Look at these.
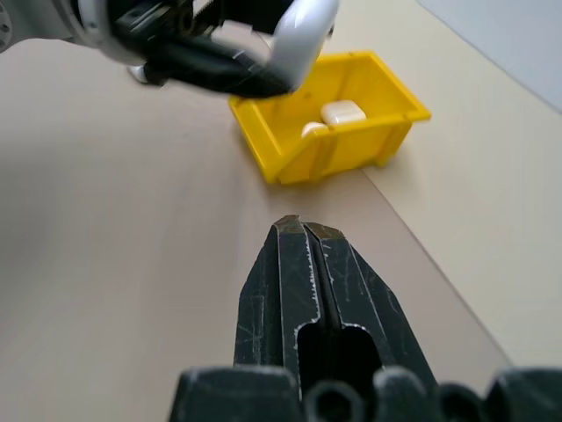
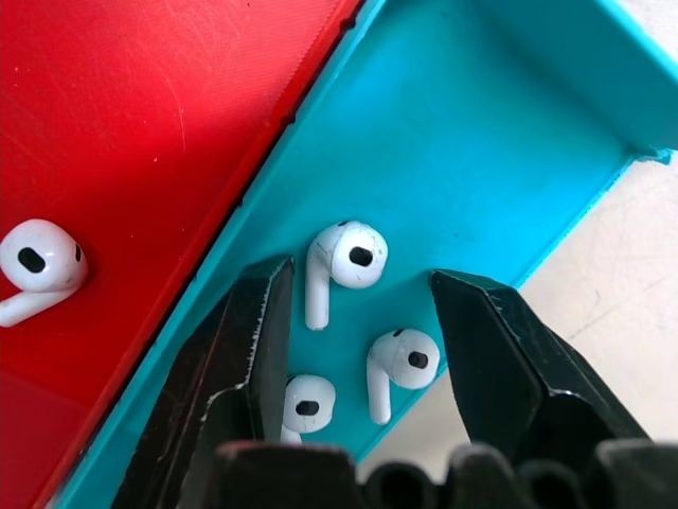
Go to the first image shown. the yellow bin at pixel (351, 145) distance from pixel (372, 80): 110 mm
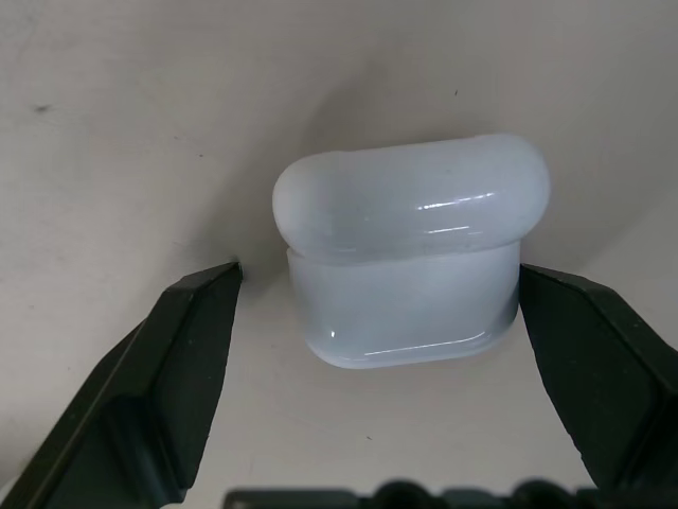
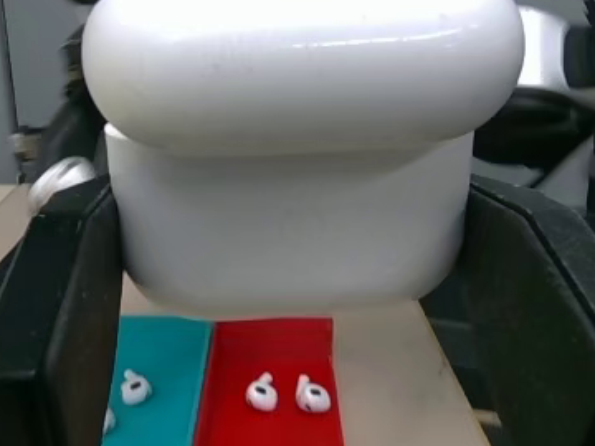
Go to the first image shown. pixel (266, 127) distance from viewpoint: 332 mm
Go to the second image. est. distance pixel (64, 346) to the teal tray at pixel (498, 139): 117 mm
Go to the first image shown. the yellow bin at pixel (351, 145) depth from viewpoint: 335 mm
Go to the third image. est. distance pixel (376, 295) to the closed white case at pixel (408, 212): 20 mm
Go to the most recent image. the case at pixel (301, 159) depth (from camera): 86 mm
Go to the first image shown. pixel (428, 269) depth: 328 mm
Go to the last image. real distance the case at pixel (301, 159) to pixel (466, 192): 25 mm
